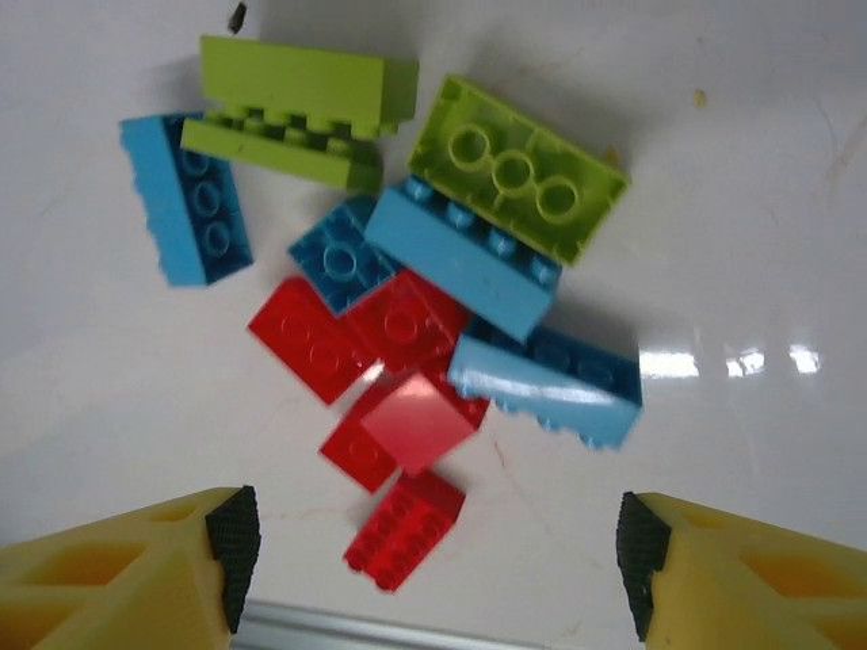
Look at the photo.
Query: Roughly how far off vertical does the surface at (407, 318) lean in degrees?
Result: 86°
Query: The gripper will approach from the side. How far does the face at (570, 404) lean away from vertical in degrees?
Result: 89°
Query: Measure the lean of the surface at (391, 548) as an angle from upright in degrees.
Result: 87°
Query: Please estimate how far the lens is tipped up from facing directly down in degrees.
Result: 29°
